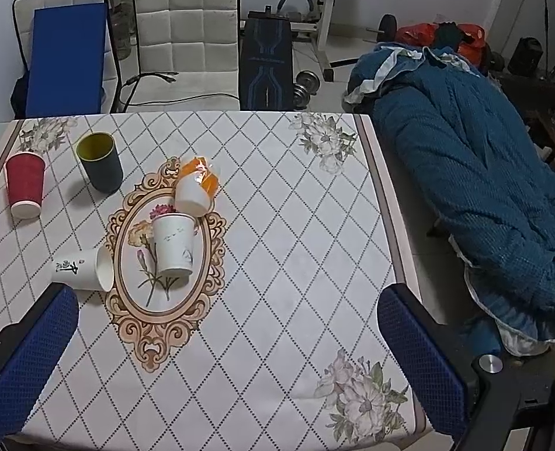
> How much distance lies between the surface at (41, 338) and the surface at (406, 191), point to point?
The distance is about 1726 millimeters.
> Range to the surface at (64, 165)?
Somewhere near 646 millimeters.
> Of the two, the dark green cup and the surface at (109, 413), which is closest to the camera? It may not be in the frame, in which case answer 'missing'.
Going with the surface at (109, 413).
